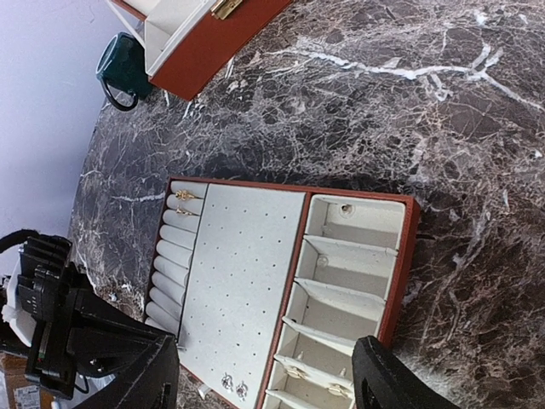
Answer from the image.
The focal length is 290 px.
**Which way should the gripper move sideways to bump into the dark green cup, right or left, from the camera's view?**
Left

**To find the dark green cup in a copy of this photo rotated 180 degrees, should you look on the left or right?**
Right

